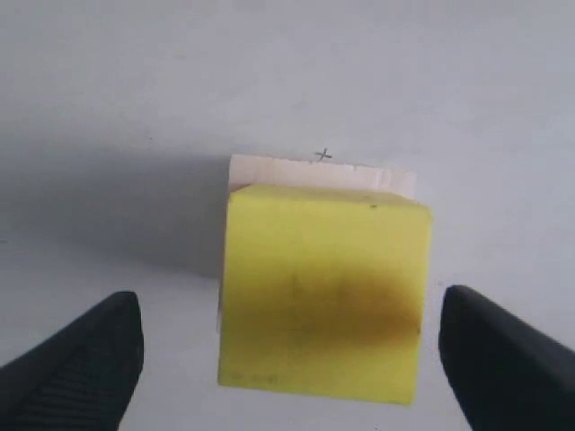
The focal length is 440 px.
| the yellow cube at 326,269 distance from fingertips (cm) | 1.9 |
